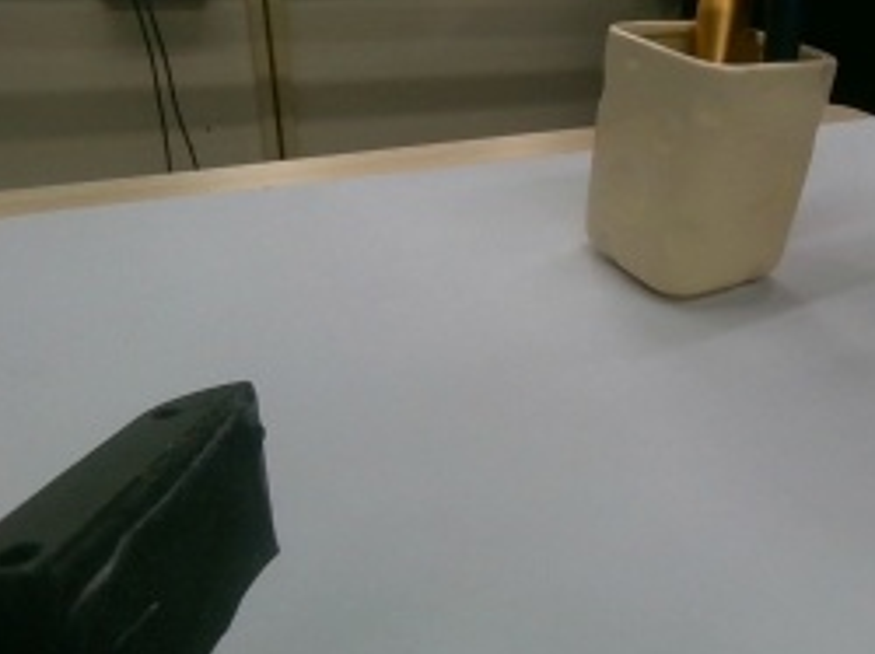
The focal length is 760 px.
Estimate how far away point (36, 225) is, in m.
0.366
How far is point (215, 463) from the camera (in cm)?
7.9
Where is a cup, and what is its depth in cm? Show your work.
Pixel: (705, 155)
Endpoints: (671, 295), (718, 66)
Apparent size = sqrt((718 - 671)^2 + (295 - 66)^2) = 234 px
Actual size: about 10.1 cm
Depth = focal length * actual size / apparent size = 760 * 10.1 / 234 = 32.8 cm
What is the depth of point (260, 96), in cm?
140.2
